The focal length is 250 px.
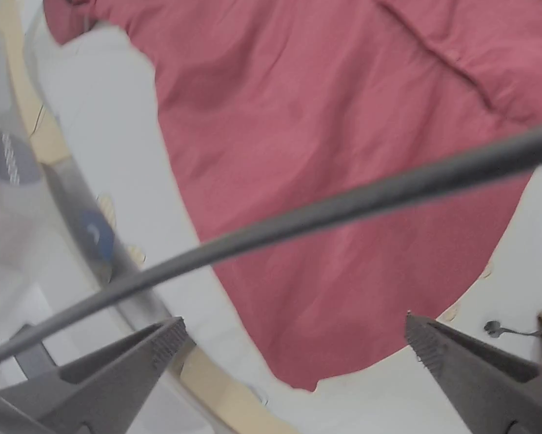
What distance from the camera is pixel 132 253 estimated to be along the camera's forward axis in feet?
0.65

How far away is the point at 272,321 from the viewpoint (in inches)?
6.00

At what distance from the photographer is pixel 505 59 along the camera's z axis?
0.415 ft

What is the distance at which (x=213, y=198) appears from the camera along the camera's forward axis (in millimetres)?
163

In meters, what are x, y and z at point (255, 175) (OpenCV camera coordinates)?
(-0.010, -0.026, 0.157)

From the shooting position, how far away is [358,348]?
0.481 ft

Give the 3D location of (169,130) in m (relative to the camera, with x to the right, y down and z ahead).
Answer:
(-0.074, -0.061, 0.171)

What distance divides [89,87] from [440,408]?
0.43 metres

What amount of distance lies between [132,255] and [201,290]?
70 mm

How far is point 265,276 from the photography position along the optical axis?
0.15 meters

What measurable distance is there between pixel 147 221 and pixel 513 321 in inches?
11.91

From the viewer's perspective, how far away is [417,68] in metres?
0.14

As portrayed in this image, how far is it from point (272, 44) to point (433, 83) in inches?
4.77

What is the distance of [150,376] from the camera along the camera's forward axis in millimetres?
73

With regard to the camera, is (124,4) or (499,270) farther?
(124,4)

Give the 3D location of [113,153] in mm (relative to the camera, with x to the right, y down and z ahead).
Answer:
(-140, -54, 202)

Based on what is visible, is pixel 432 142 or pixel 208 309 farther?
pixel 208 309

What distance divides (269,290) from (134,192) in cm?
13.5

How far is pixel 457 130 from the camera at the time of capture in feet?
0.43

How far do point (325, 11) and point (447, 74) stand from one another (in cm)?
10.8

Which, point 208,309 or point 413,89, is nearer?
point 413,89
